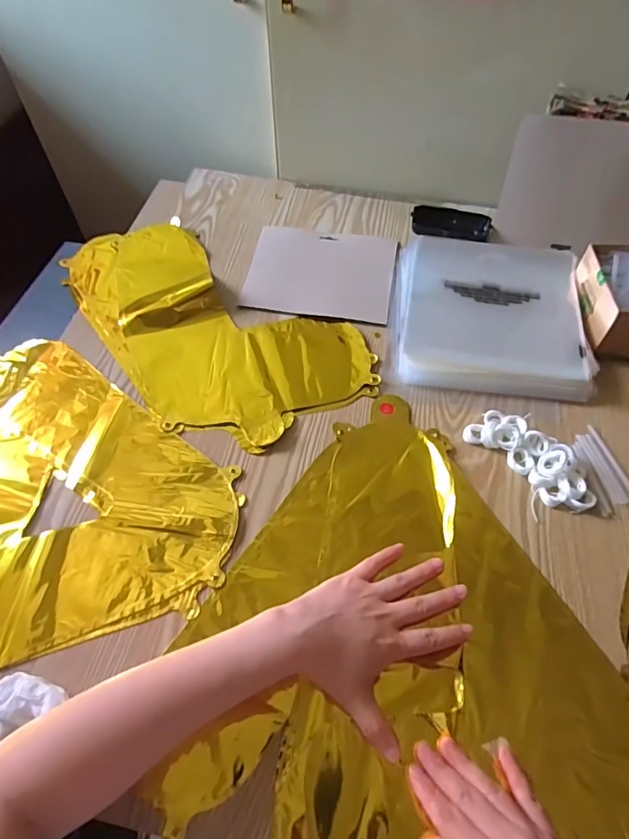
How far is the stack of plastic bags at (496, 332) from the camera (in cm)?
59.5
